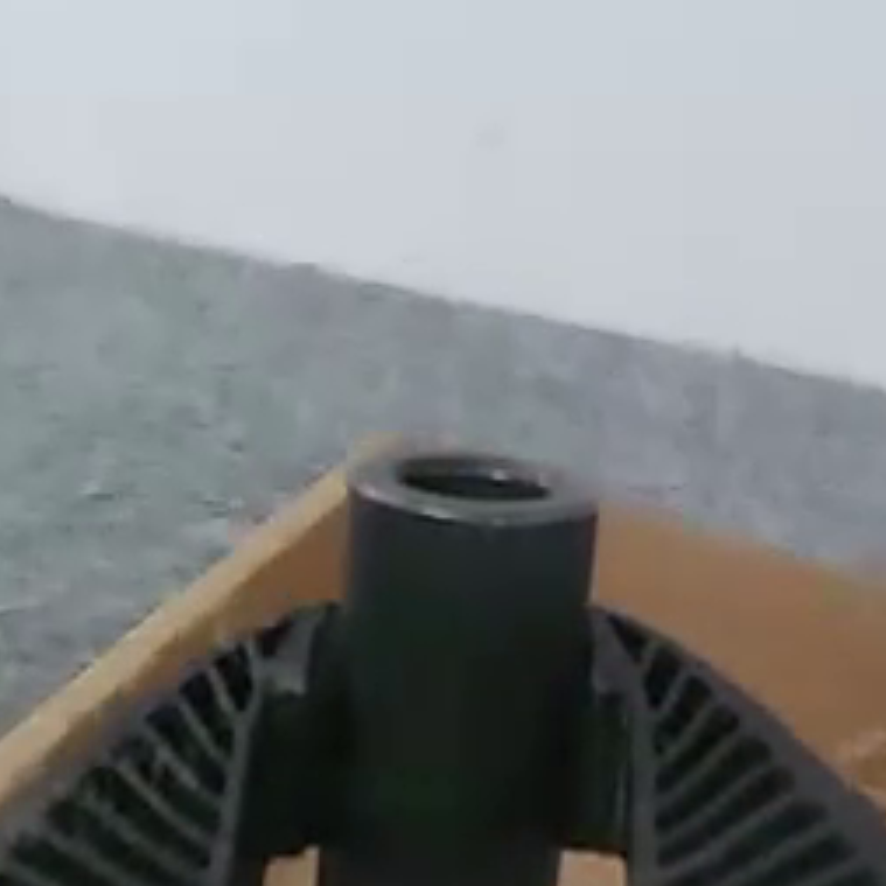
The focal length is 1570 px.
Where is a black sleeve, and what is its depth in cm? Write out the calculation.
Pixel: (457, 744)
Opposite edges: (346, 710), (584, 722)
Size in the image = √((584 − 346)² + (722 − 710)²) = 238 px
Actual size ≈ 1.7 cm
Distance = focal length × actual size ÷ size in the image = 1570 × 1.7 ÷ 238 = 11.2 cm
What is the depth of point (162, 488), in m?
0.325
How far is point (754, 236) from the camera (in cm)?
40.7
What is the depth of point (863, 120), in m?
0.388
